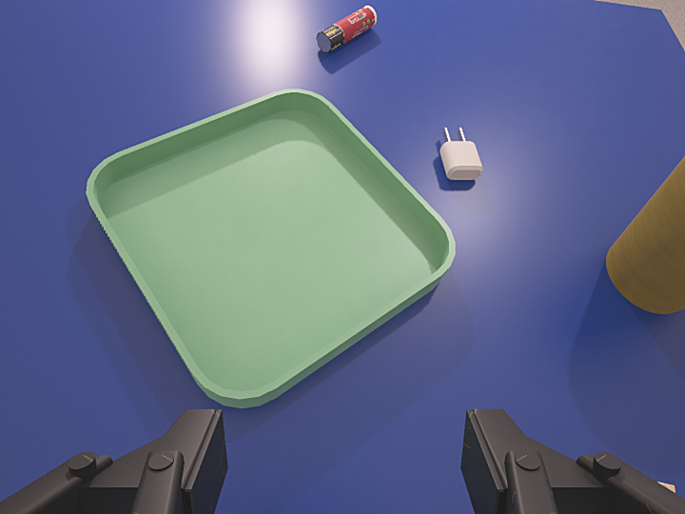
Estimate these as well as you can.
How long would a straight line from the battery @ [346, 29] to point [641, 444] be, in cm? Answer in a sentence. The straight-line distance between the battery @ [346, 29] and point [641, 444] is 38.8 centimeters.
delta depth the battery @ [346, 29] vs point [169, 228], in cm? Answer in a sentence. Relative to point [169, 228], the battery @ [346, 29] is further back by 11.3 centimeters.
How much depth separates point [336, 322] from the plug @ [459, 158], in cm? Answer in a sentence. Measured from the camera, the plug @ [459, 158] sits behind point [336, 322] by 6.8 centimeters.
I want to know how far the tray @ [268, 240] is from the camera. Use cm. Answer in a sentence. Relative to the camera, the tray @ [268, 240] sits at a depth of 31.4 centimeters.
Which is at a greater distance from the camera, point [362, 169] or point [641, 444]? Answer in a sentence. In this photo, of point [362, 169] and point [641, 444], the more distant one is point [362, 169].
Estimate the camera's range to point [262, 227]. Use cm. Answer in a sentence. The image puts point [262, 227] at a depth of 31.9 centimeters.
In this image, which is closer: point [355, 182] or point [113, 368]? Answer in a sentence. For point [355, 182] versus point [113, 368], closer to the camera is point [113, 368].
